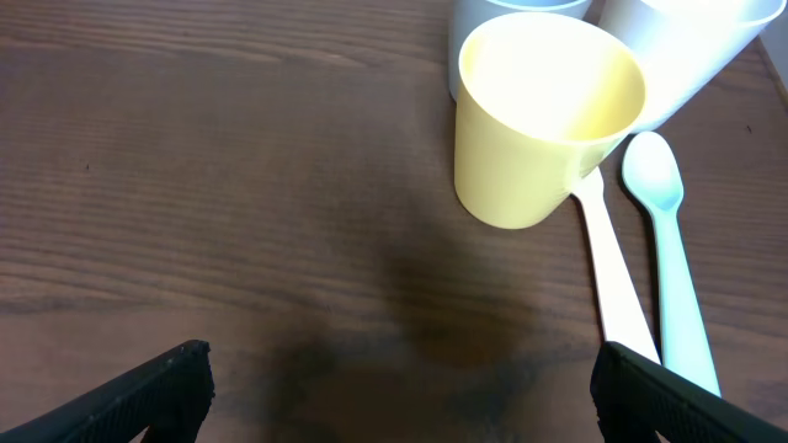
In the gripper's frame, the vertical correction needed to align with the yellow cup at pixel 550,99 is 4 cm up.
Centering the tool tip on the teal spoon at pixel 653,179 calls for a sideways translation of 15 cm right.
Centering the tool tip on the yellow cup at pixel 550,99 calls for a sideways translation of 8 cm right.
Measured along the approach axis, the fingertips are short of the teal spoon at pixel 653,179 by 15 cm.
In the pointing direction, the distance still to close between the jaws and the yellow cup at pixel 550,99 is 14 cm.
